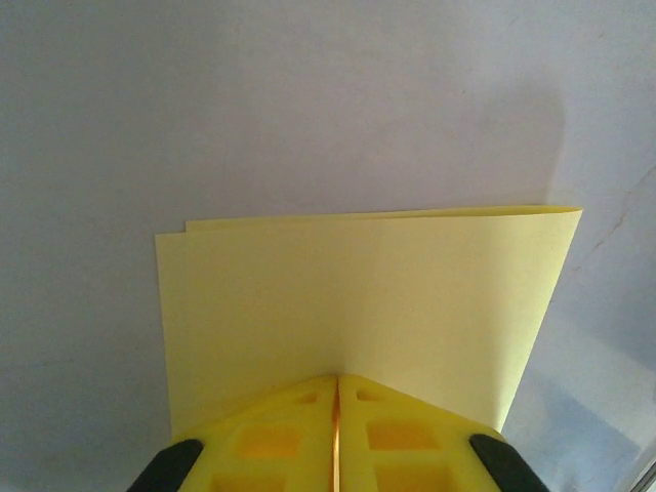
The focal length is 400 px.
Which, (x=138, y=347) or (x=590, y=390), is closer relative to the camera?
(x=138, y=347)

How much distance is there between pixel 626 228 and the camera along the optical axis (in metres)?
0.122

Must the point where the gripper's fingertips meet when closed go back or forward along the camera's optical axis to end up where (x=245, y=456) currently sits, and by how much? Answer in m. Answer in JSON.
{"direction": "back", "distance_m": 0.033}

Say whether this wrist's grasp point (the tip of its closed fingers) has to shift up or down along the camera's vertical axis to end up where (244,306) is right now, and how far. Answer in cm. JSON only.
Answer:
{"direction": "up", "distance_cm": 2.4}

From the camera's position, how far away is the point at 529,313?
0.379 feet

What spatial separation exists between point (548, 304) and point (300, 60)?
0.332ft

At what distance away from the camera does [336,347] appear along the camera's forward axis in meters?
0.087

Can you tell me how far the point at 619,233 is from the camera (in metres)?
0.121

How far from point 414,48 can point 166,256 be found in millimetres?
54

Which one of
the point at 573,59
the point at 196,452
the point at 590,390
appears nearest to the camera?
the point at 196,452

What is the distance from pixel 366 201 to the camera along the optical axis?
7.6 cm

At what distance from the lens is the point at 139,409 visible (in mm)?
72

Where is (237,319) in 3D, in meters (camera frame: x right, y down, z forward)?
(-0.017, 0.013, 0.073)

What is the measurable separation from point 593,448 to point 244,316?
0.193 meters

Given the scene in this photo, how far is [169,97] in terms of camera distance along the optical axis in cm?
5.5

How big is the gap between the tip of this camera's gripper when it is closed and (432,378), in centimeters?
2.9

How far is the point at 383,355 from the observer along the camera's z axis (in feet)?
0.310

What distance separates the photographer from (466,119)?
3.11 inches

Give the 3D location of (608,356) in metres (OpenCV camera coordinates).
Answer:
(0.106, 0.042, 0.151)

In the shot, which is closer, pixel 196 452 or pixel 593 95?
pixel 196 452

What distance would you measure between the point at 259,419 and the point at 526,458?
5.20 inches

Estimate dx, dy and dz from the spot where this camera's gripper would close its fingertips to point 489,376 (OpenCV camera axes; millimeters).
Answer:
(46, 4, 26)

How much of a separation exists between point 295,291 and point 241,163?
0.087ft

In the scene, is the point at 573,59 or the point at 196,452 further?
the point at 573,59

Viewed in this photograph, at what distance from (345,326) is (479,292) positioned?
0.038 meters

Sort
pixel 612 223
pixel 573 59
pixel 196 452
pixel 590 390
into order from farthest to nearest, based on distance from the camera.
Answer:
pixel 590 390 > pixel 612 223 > pixel 573 59 > pixel 196 452

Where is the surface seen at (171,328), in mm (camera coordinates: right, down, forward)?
(-27, 14, 68)
